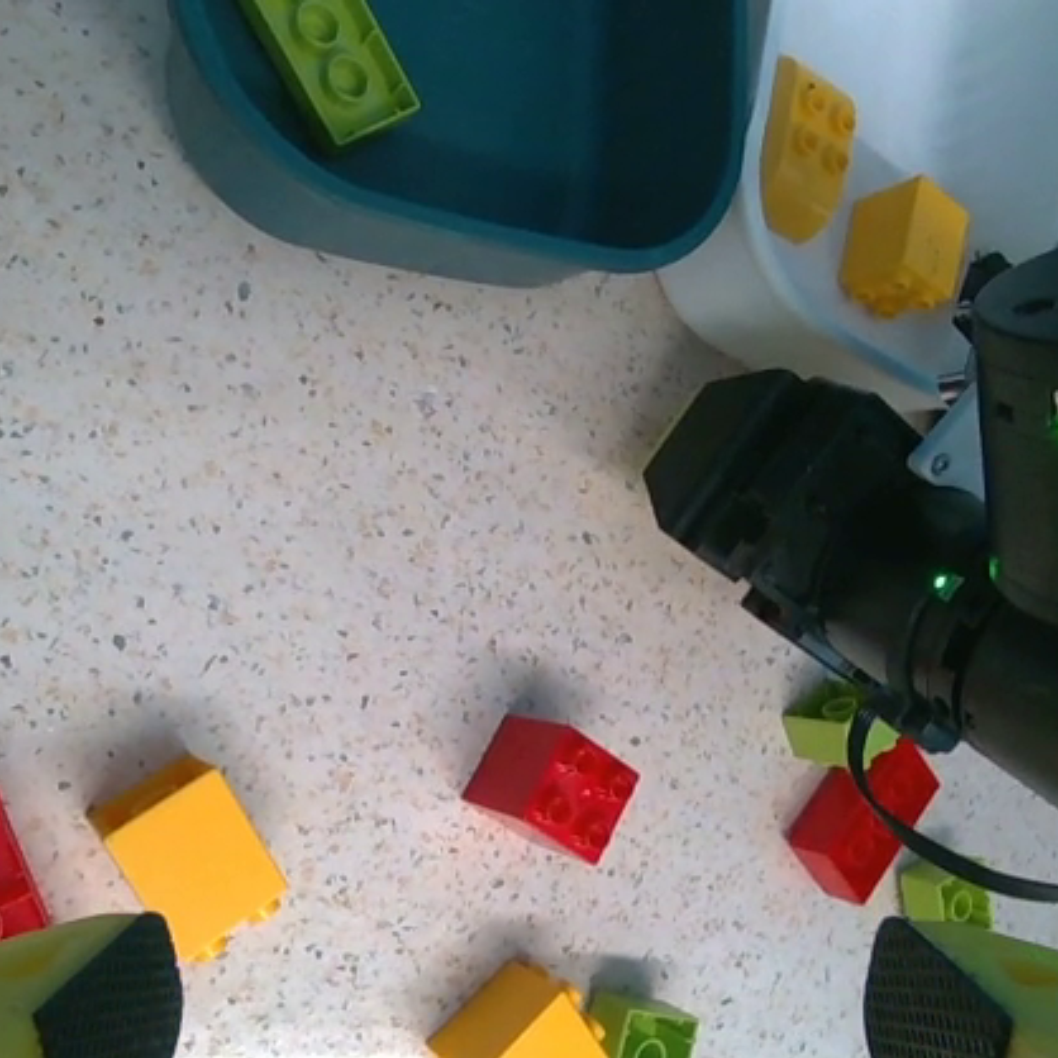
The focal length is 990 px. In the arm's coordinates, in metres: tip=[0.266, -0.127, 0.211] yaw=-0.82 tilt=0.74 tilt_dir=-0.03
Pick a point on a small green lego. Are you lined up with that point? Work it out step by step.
Small green lego: pixel (940, 897)
Where the gripper would land if it went straight down: (125, 748)
Offset right in the image ≈ 0.313 m
Offset up in the image ≈ -0.076 m
Image right, in the arm's axes = (cos(yaw), sin(yaw)) = (cos(-0.82), sin(-0.82)) = (0.682, -0.731)
Image up, in the arm's axes = (-sin(yaw), cos(yaw)) = (0.731, 0.682)
Move = offset right · image right + offset up · image up = 0.313 · (0.682, -0.731) + (-0.076) · (0.731, 0.682) = (0.158, -0.281) m
Target = tip + move = (0.266, -0.127) + (0.158, -0.281) = (0.424, -0.408) m
Distance to move = √(0.158² + (-0.281)²) = 0.322 m
Lined up (within 0.02 m)? 0.322 ≥ 0.02, so no
